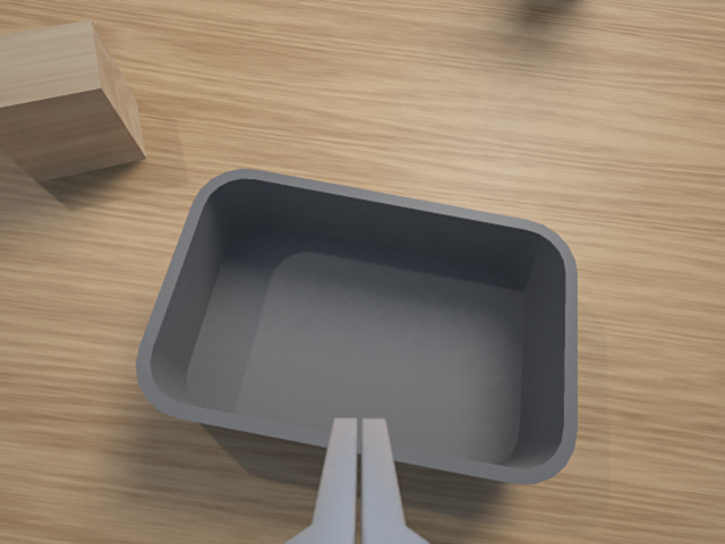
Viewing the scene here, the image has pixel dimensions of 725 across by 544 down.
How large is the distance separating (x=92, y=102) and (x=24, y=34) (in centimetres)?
4.7

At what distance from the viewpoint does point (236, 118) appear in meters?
0.262

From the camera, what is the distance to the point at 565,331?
0.177 metres

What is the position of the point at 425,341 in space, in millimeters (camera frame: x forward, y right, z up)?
(216, 30, -33)

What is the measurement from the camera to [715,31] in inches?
12.20

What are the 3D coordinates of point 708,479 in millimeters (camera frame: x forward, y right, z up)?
(203, 155, -93)

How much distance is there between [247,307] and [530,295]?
137 millimetres

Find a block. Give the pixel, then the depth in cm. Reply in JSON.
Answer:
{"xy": [65, 103], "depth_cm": 20.2}

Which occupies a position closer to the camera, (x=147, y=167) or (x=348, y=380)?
(x=348, y=380)

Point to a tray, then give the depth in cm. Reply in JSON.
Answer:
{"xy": [369, 324], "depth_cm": 21.8}

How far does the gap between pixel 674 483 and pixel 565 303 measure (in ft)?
0.334

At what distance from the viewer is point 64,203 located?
236 millimetres

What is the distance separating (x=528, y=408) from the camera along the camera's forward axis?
0.198m

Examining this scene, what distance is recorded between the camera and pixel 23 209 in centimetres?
23.4

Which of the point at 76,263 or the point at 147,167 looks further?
the point at 147,167

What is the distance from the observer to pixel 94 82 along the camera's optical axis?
0.660 ft

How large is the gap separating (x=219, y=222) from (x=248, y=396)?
0.262ft

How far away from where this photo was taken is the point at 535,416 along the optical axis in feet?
0.623

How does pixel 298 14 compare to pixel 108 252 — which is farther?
pixel 298 14
